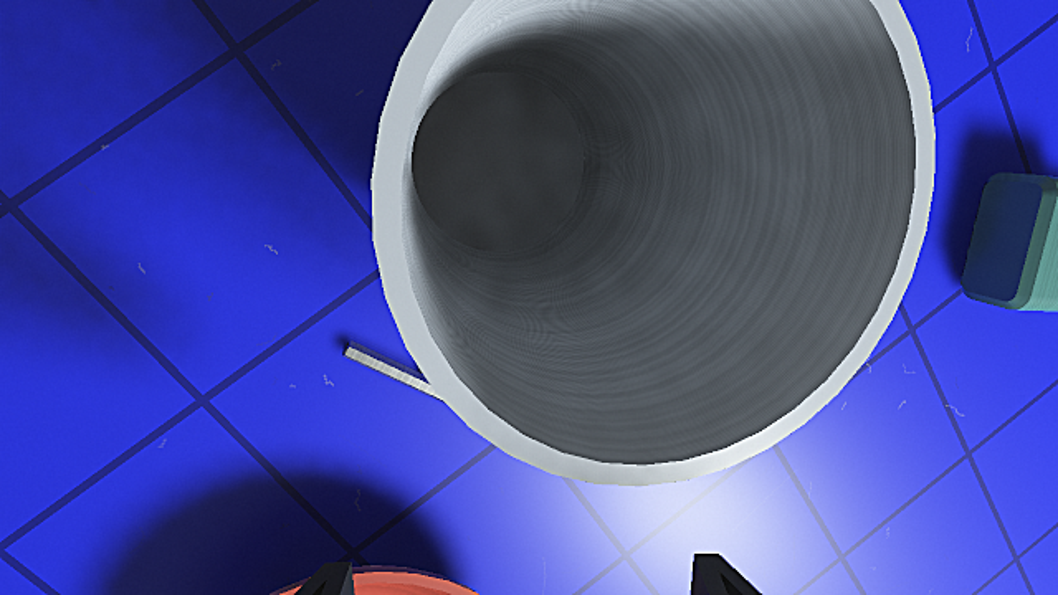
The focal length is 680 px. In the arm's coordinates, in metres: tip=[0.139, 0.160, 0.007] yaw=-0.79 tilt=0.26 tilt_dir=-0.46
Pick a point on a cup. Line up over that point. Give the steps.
Cup: pixel (650, 218)
Spot straight below the gripper: (464, 439)
Offset right in the picture ≈ 0.035 m
Offset up in the picture ≈ 0.065 m
Picture right, in the arm's axes = (cos(yaw), sin(yaw)) = (cos(-0.79), sin(-0.79)) = (0.704, -0.710)
Picture up, in the arm's axes = (-sin(yaw), cos(yaw)) = (0.710, 0.704)
Move = offset right × picture right + offset up × picture up = 0.035 × (0.704, -0.710) + 0.065 × (0.710, 0.704) = (0.071, 0.021) m
Goal = tip + move = (0.139, 0.160) + (0.071, 0.021) = (0.210, 0.181) m
Length of the move = √(0.071² + 0.021²) = 0.074 m
Already lined up (within 0.02 m)? 0.074 ≥ 0.02, so no
